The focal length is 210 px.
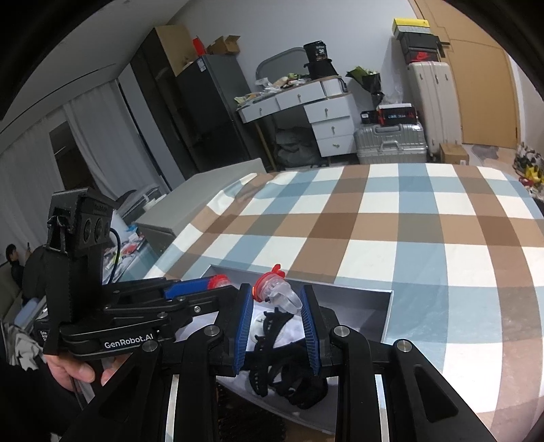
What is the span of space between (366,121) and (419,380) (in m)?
1.491

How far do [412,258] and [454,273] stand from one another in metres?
0.056

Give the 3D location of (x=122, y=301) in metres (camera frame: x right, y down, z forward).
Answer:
(-0.135, 0.057, 0.139)

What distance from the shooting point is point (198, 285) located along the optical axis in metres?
0.178

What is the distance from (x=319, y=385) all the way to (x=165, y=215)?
563 mm

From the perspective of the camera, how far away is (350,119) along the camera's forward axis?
4.283 feet

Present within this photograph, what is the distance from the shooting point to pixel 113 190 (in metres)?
2.382

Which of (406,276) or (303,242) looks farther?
(303,242)

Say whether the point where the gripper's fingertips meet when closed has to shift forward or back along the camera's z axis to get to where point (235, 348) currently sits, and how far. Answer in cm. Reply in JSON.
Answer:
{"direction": "back", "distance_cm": 5.8}

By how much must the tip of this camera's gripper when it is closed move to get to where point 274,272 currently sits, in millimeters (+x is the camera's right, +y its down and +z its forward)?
(-3, -13, 2)

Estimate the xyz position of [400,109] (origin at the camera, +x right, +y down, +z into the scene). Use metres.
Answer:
(0.722, -0.744, 0.911)

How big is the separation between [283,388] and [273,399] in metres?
0.018

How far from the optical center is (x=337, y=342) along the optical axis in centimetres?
7.2

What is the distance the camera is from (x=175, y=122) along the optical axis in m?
2.098

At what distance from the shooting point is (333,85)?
3.971ft

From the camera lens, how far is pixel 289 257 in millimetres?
283

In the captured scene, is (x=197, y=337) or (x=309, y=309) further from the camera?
(x=309, y=309)

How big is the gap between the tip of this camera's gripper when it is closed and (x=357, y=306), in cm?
6.3

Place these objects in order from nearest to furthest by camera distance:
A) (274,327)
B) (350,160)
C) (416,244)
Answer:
(274,327), (416,244), (350,160)

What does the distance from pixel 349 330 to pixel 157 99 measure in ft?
9.829

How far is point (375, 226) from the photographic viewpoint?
0.876 ft

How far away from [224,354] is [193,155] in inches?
107.32

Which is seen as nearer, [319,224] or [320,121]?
[319,224]

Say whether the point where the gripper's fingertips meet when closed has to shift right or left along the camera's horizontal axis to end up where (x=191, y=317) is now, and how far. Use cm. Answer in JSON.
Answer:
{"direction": "left", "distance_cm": 6.1}

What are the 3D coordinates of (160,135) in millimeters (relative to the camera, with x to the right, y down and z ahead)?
(-1617, -1384, 2326)

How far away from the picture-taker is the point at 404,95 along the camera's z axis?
1253 millimetres

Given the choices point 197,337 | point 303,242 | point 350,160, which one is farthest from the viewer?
point 350,160
